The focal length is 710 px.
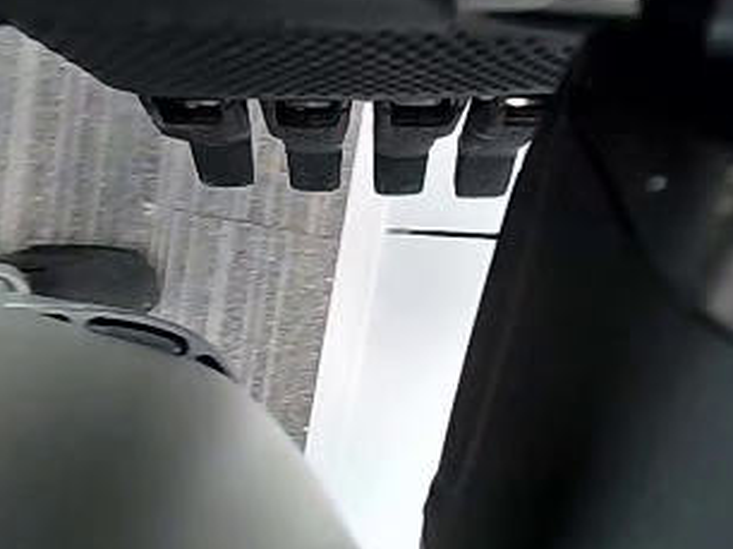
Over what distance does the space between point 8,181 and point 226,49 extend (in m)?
0.519

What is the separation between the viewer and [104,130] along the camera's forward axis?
552 millimetres

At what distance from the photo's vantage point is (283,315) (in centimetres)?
62.0

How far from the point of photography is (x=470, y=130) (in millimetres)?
126

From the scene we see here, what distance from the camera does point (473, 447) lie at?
0.060 metres

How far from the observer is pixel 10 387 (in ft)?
0.318

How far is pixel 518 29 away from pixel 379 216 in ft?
1.671

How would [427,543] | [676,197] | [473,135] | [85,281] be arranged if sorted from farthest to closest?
[85,281], [473,135], [427,543], [676,197]

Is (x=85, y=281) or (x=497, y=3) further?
(x=85, y=281)

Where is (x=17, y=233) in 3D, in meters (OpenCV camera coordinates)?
(-0.261, -0.030, 0.537)

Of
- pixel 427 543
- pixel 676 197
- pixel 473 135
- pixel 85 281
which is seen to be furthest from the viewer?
pixel 85 281

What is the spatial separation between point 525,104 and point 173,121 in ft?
0.183

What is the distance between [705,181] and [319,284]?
591 millimetres

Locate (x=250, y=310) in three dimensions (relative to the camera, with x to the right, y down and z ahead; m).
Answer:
(-0.097, 0.031, 0.608)

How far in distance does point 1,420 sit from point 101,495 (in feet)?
0.086

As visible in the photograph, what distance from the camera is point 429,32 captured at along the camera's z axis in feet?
0.216

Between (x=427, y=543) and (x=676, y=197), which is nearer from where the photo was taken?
(x=676, y=197)

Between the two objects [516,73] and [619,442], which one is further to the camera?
[516,73]

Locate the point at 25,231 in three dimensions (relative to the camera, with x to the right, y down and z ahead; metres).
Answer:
(-0.256, -0.032, 0.538)

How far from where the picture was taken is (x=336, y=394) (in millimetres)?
598

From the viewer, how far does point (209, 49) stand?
7.8 centimetres

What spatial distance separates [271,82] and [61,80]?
514mm

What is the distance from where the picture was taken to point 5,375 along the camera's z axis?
0.101m
